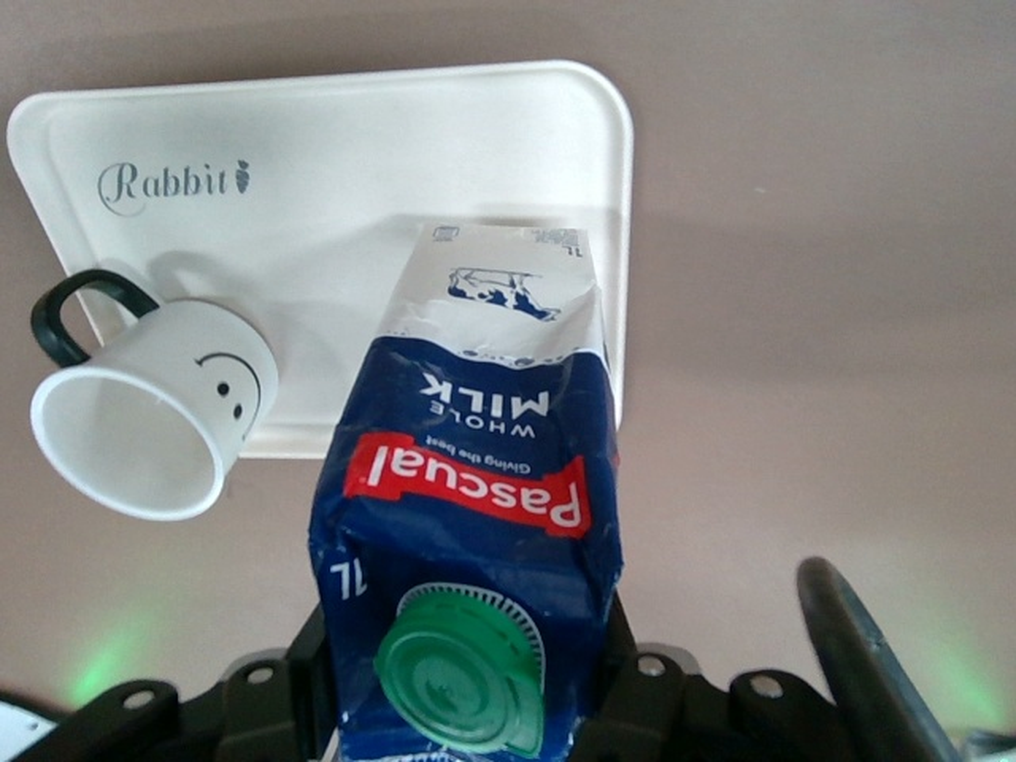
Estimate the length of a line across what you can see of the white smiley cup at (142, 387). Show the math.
Physical size ≈ 11.3 cm
Edge pixels: (105, 505), (170, 301)
Apparent size = √((170 - 105)² + (505 - 301)²) = 214 px
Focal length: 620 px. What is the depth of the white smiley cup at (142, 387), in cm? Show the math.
Depth = focal length · physical size / apparent size = 620 · 11.3 / 214 = 32.7 cm
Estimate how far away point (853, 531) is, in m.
0.409
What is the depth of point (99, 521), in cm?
46.9
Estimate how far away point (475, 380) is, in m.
0.167
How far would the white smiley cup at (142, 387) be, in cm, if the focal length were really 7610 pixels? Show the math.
Depth = focal length · physical size / apparent size = 7610 · 11.3 / 214 = 401.8 cm
